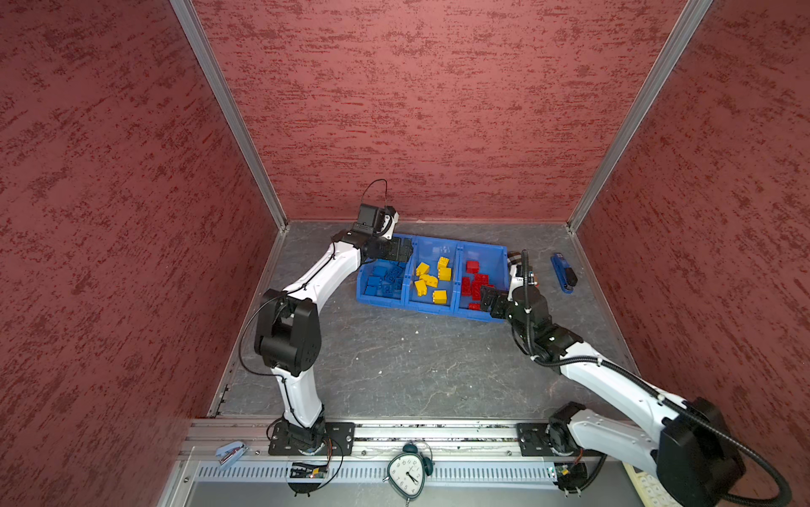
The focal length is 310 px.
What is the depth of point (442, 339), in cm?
93.2
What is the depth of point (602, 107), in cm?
90.7
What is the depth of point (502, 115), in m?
0.92
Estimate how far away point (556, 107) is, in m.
0.90
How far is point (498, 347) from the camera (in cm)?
91.5
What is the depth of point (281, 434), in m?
0.76
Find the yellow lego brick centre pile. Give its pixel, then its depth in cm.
(444, 273), 104.9 cm
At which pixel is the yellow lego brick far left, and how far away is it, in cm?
(430, 280), 104.0 cm
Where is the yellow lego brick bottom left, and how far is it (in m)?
(439, 296), 0.989 m
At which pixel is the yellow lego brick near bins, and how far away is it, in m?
(443, 267), 1.067 m
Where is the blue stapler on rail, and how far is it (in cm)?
(226, 454), 72.7 cm
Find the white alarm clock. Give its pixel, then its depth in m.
(410, 464), 0.693 m
